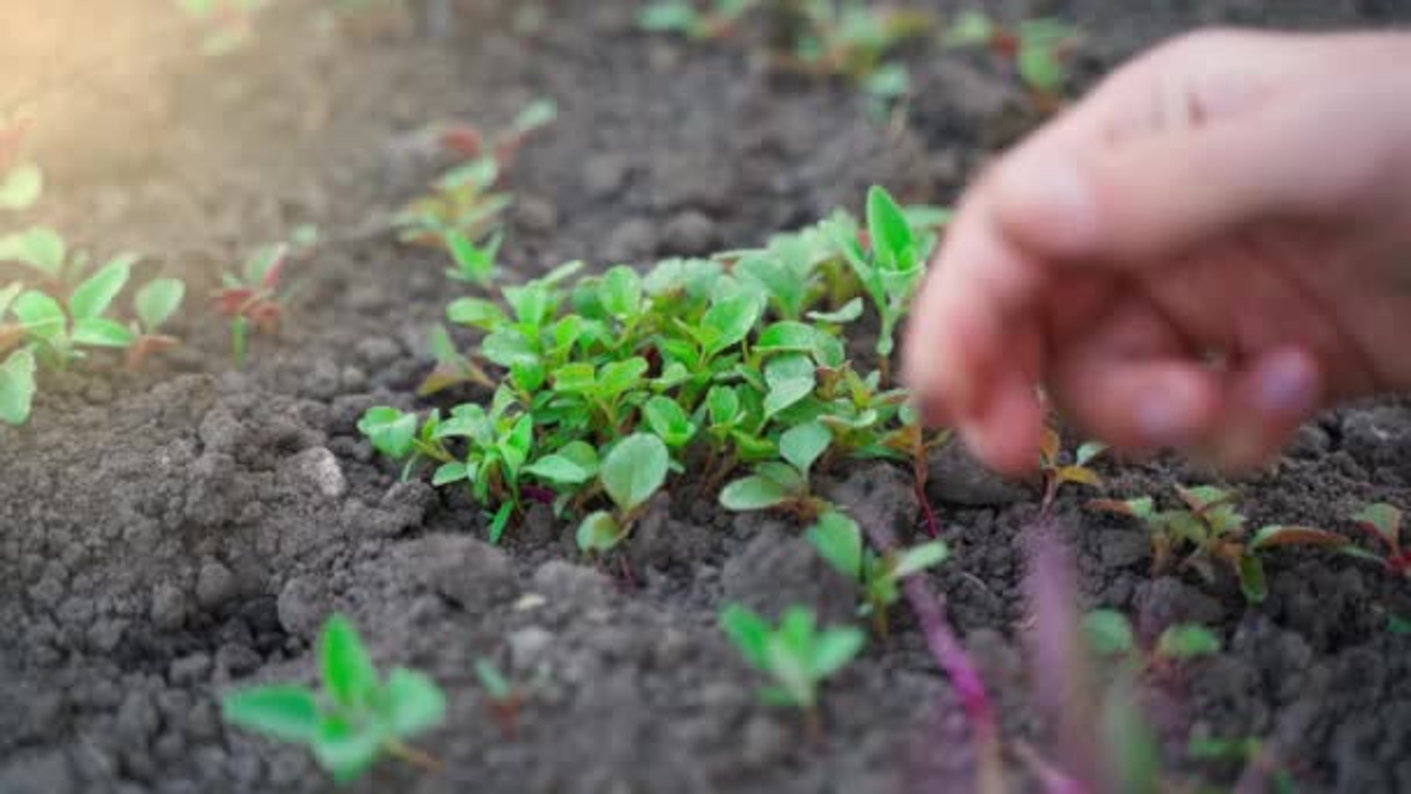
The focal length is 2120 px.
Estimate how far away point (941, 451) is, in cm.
39.3
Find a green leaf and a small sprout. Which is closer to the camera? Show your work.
Green leaf: at (275, 711), depth ≈ 32.2 cm
Small sprout: at (1214, 535), depth ≈ 36.9 cm
Depths: 32.2 < 36.9
Closer to the camera: green leaf
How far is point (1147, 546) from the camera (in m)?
0.377
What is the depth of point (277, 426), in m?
0.405
